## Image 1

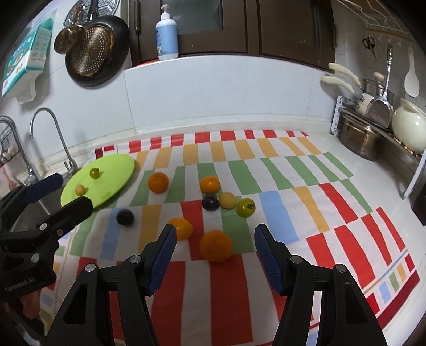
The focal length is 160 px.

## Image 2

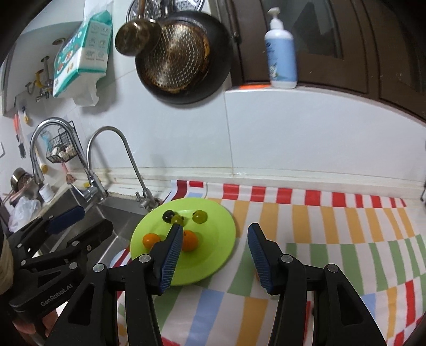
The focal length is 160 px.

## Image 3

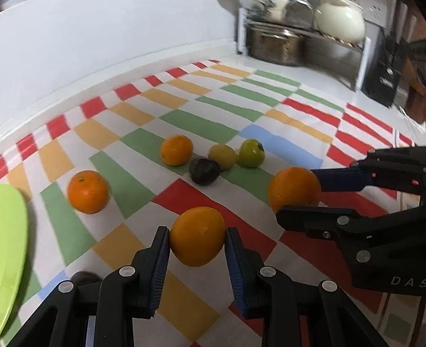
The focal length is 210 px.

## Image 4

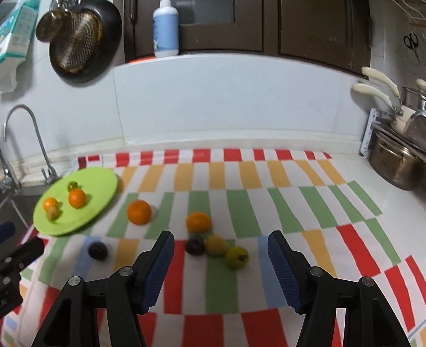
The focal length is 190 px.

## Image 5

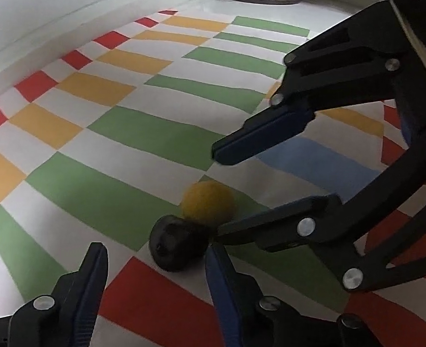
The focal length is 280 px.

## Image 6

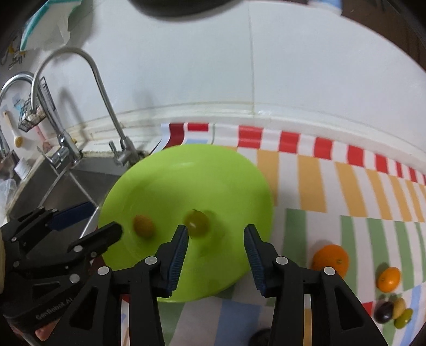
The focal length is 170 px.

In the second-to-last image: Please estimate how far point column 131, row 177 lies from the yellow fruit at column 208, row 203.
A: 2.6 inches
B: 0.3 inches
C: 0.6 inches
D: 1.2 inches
A
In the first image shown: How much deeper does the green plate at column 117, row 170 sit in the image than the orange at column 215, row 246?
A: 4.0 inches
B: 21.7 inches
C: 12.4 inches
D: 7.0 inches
D
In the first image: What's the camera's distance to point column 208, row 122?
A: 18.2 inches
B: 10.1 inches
A
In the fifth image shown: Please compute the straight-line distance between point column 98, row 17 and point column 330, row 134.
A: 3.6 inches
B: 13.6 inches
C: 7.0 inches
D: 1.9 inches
B
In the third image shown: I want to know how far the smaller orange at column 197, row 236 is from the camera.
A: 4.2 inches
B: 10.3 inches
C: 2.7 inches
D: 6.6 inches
A
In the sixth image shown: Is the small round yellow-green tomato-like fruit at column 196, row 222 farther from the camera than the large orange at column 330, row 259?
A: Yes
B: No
A
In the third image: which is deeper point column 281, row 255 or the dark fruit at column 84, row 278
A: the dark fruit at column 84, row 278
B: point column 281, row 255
B
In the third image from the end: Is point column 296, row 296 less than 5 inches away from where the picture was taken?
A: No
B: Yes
B
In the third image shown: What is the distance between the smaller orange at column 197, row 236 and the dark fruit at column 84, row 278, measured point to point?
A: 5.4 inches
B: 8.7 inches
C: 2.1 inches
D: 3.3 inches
D
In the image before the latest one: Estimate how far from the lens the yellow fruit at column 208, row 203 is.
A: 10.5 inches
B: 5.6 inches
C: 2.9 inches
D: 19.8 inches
B
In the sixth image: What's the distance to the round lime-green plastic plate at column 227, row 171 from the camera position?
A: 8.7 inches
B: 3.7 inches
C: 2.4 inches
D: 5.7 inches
A
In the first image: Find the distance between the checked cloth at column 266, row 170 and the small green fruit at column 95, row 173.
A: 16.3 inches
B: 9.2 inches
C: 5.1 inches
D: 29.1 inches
A
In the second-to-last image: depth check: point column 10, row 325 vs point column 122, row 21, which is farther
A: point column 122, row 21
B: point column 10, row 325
A
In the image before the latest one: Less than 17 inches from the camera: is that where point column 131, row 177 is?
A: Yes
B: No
A
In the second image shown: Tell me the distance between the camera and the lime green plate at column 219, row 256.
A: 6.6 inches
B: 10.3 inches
B
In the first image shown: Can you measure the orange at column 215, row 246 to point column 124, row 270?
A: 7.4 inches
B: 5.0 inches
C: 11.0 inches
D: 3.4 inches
B
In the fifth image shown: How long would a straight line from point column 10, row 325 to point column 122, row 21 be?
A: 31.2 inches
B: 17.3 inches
B
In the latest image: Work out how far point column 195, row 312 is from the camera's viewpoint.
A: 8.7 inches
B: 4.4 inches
B
